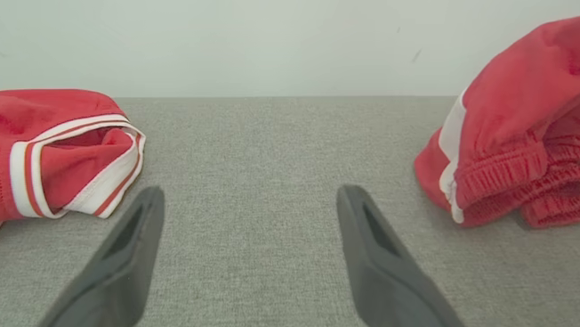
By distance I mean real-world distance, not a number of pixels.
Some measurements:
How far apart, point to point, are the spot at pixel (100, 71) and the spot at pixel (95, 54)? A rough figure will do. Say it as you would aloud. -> twenty-four millimetres
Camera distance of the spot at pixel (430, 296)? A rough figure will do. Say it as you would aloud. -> seventy-six millimetres
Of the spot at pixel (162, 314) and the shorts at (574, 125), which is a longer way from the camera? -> the shorts at (574, 125)
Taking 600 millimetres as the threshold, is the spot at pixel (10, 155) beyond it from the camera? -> nope
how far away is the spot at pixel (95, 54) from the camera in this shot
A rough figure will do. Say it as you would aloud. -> five hundred eighty-two millimetres
